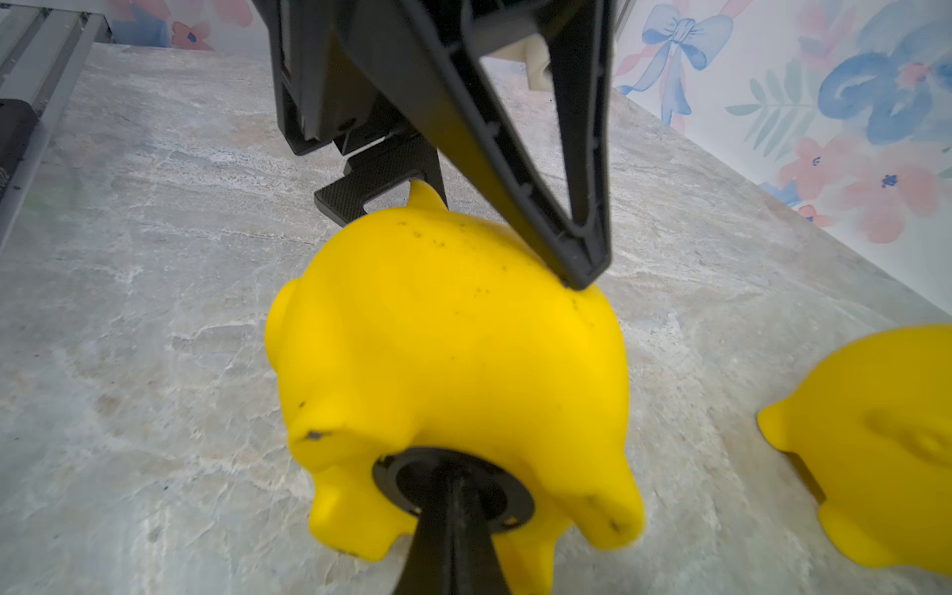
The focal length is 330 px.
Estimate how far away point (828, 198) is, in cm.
42.1
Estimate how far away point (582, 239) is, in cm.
8.6
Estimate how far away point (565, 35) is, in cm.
8.4
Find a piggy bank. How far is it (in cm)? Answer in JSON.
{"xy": [431, 341], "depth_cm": 7.6}
